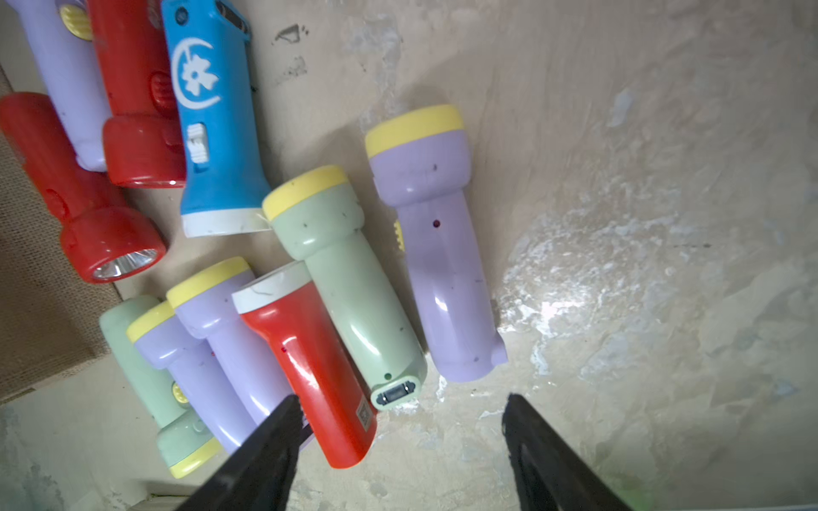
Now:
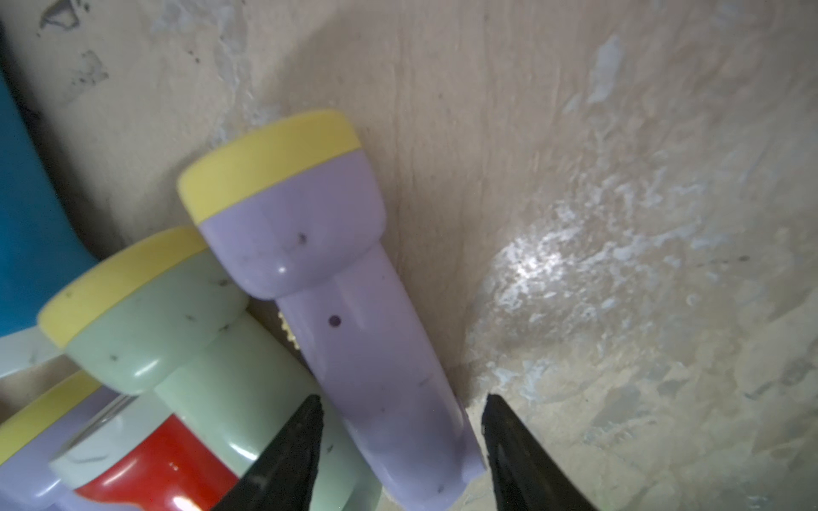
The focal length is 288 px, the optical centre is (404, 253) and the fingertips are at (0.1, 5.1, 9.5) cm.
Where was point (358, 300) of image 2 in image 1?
[450, 216]
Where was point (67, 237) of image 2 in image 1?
[260, 163]
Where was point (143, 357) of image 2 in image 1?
[317, 230]
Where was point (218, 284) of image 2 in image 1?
[356, 203]
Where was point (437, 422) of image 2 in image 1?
[482, 314]
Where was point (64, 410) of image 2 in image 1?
[231, 274]
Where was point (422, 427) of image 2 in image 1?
[472, 312]
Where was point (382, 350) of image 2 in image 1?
[458, 252]
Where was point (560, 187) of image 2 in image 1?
[583, 178]
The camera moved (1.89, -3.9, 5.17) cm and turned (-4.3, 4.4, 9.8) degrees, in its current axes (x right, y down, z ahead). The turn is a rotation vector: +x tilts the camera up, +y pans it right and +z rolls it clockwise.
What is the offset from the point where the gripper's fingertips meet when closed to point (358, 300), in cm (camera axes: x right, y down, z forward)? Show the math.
In image 1: (450, 216)
Lens distortion: small
With the camera's turn undone = (450, 216) rotated by (4.3, -4.4, -9.8) degrees = (419, 189)
Disparity in y = 189 - 300 = -111 px
Pixels from centre = 189 - 253 = -64 px
Depth = (focal length × move down - pixels from centre × move ahead) / disparity = (288 × (-3.9) - (-64) × 5.17) / (-111) = (-1123.2 - (-330.88)) / (-111) = -792.32 / (-111) = 7.1 cm
Right of the camera = (x - centre x) × depth / focal length = (358 - 404) × 7.1 / 288 = -1.1 cm
Down from the camera = (y - centre y) × depth / focal length = (300 - 253) × 7.1 / 288 = 1.2 cm
From the fingertips = (right, down, depth) - fingertips = (-1.1, 1.2, 7.1) - (0.1, 5.1, 9.5) = (-1.2, -3.9, -2.4) cm
Between the fingers? no
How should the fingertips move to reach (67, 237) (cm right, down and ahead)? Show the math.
In image 1: (260, 163)
Lens distortion: small
With the camera's turn undone = (260, 163) rotated by (4.3, -4.4, -9.8) degrees = (211, 164)
Disparity in x = 211 - 67 = 144 px
Pixels from centre = 211 - 404 = -193 px
Depth = (focal length × move right - pixels from centre × move ahead) / disparity = (288 × 1.89 - (-193) × 5.17) / 144 = (544.32 - (-997.81)) / 144 = 1542.13 / 144 = 10.7 cm
Right of the camera = (x - centre x) × depth / focal length = (67 - 404) × 10.7 / 288 = -12.5 cm
Down from the camera = (y - centre y) × depth / focal length = (237 - 253) × 10.7 / 288 = -0.6 cm
From the fingertips = (right, down, depth) - fingertips = (-12.5, -0.6, 10.7) - (0.1, 5.1, 9.5) = (-12.6, -5.7, 1.2) cm
Between the fingers? no
